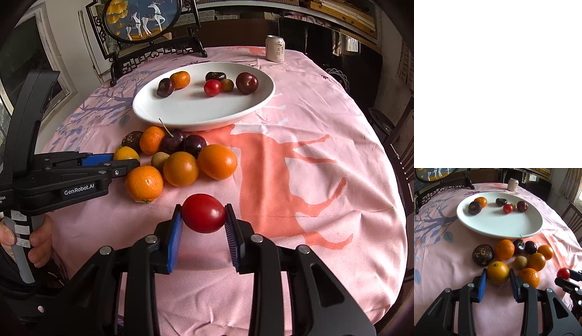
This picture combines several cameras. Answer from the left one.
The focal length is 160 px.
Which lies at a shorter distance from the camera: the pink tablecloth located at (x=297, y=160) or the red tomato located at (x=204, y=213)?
the red tomato
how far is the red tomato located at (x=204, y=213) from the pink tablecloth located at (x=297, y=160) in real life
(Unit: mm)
133 mm
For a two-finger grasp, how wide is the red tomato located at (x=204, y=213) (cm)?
3.1 cm
